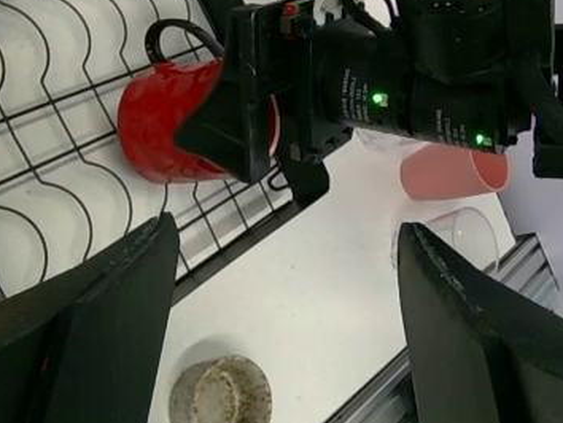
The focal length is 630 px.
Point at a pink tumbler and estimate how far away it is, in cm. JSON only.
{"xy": [454, 170], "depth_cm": 67.6}
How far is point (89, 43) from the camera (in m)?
0.49
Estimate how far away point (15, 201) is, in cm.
42.3
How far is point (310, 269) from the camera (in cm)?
60.0
